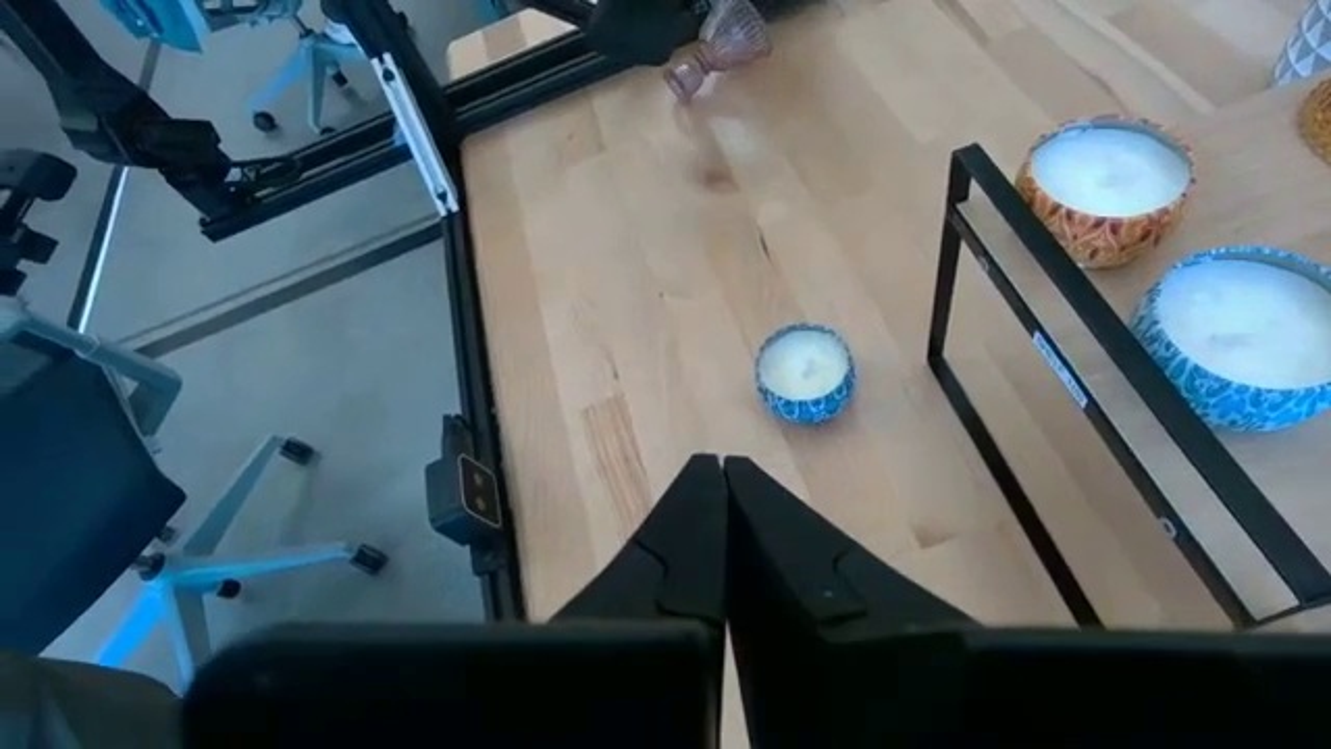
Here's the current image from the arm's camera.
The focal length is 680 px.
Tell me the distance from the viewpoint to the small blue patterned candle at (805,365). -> about 430 mm
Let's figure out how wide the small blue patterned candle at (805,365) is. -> about 60 mm
